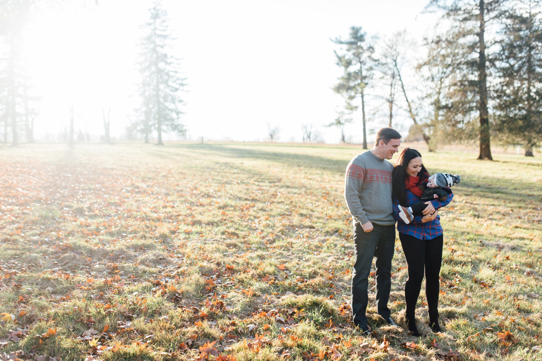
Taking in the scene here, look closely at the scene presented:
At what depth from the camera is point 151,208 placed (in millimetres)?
8805

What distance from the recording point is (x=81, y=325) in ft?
11.7

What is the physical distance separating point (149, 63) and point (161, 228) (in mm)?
34949

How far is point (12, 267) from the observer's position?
4.82m

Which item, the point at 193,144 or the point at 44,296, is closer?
the point at 44,296

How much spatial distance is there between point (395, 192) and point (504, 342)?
2.06 meters

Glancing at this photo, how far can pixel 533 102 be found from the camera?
1630 cm

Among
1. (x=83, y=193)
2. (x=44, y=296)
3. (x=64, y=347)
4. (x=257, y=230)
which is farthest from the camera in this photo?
(x=83, y=193)

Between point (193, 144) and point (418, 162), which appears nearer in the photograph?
point (418, 162)

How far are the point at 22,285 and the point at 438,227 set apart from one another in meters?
5.69

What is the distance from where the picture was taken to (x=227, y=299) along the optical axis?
4.24 meters

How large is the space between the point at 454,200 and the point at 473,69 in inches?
525

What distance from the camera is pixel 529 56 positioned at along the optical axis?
52.6ft

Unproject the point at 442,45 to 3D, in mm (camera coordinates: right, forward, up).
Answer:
(11548, 19938, 9118)

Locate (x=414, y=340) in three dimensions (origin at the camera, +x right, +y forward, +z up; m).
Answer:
(1.66, 3.42, -1.85)

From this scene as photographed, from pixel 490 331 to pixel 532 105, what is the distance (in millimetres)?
18362

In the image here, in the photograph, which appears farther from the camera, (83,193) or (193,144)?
(193,144)

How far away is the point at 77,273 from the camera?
189 inches

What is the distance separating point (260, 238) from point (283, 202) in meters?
3.29

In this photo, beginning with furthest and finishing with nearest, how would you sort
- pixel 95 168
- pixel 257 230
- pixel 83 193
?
pixel 95 168 → pixel 83 193 → pixel 257 230

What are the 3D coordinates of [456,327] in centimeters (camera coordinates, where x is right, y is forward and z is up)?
(229, 364, -181)

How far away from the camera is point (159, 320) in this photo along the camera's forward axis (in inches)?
144

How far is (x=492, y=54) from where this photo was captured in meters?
18.0
